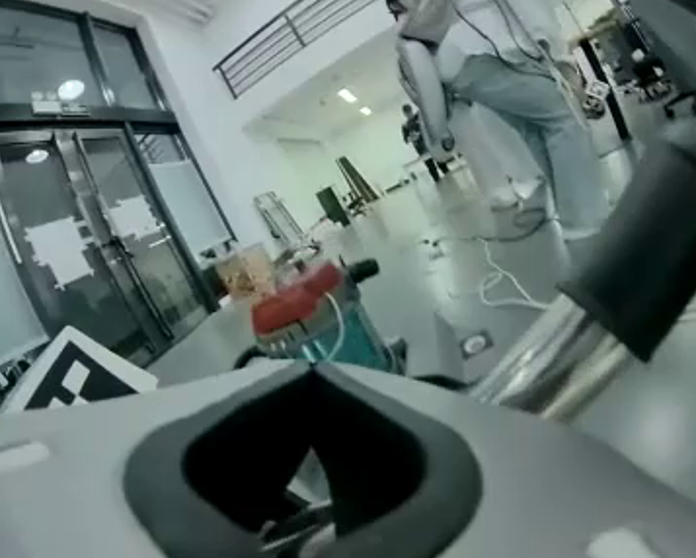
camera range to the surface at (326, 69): 382.2 cm
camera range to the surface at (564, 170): 93.5 cm
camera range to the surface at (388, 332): 118.7 cm
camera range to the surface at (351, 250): 297.2 cm
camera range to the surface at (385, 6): 321.6 cm
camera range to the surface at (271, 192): 457.0 cm
